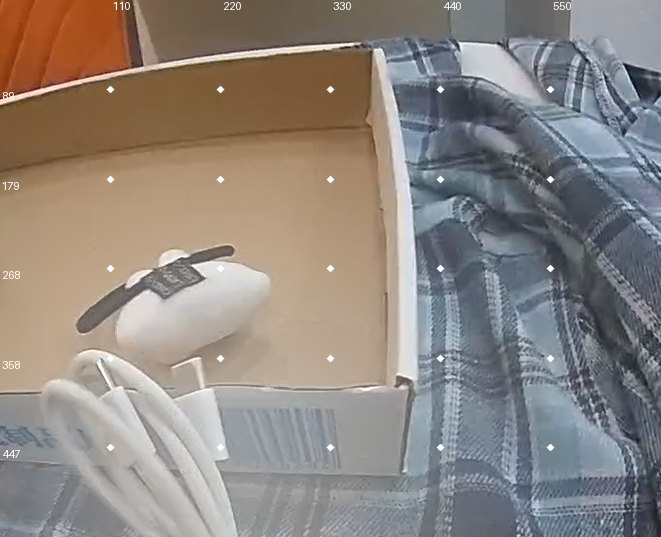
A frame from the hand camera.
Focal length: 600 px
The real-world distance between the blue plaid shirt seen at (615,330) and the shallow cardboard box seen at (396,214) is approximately 8 cm.
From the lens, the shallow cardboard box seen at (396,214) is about 17 cm away.
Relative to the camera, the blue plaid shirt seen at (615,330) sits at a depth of 17 cm.
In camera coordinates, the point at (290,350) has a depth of 18 cm.
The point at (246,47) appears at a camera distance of 100 cm.
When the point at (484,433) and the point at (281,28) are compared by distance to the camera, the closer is the point at (484,433).
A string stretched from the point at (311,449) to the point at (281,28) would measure 96 cm.
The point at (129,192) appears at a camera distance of 26 cm.
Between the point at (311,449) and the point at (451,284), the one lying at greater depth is the point at (451,284).
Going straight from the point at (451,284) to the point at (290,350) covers 6 cm.
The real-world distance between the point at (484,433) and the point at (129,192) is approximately 18 cm.
